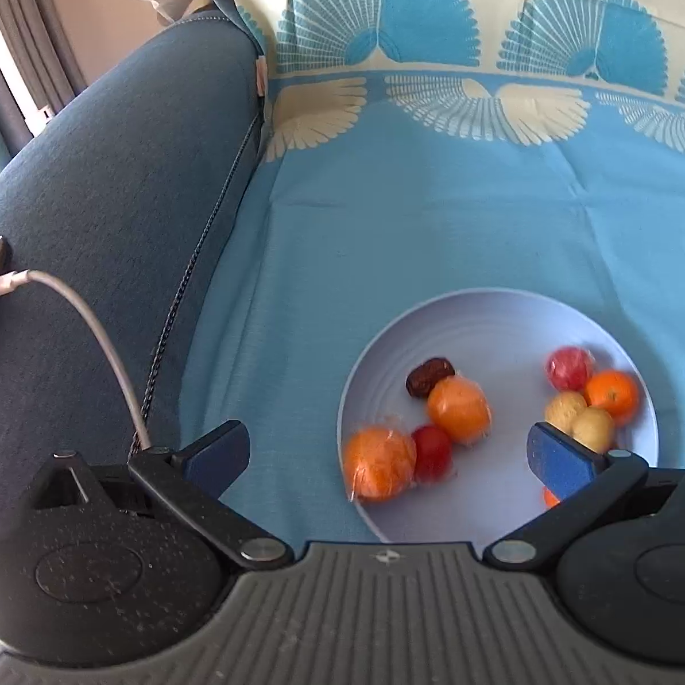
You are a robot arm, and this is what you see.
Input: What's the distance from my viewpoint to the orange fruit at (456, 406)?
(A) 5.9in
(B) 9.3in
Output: B
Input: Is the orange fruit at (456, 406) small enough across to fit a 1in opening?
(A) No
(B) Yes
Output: A
